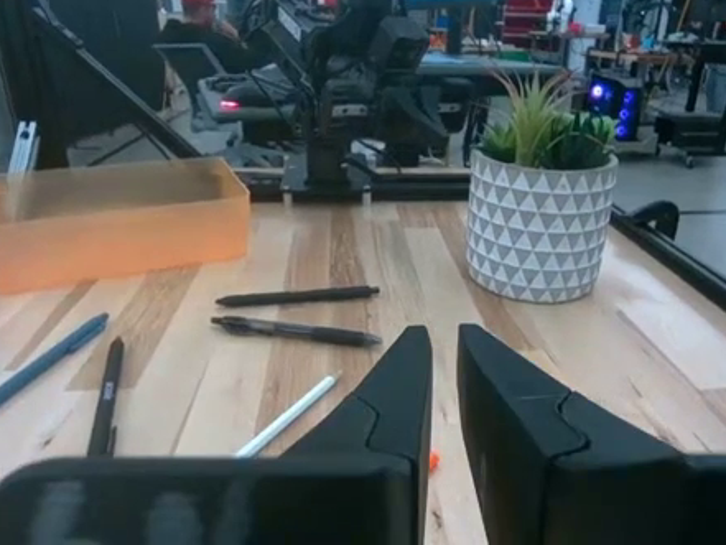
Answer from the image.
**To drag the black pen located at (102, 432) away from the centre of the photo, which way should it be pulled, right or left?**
Left

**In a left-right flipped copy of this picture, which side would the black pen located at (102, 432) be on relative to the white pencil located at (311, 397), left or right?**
Right

